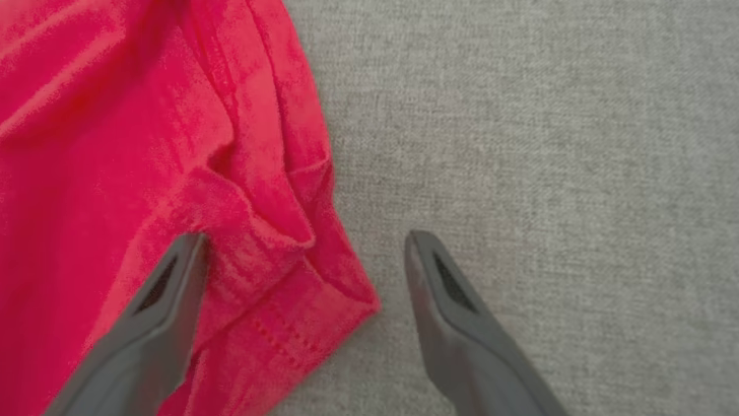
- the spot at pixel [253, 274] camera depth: 10.6 centimetres
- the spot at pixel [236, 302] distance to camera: 10.5 centimetres
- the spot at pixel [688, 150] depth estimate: 12.1 centimetres
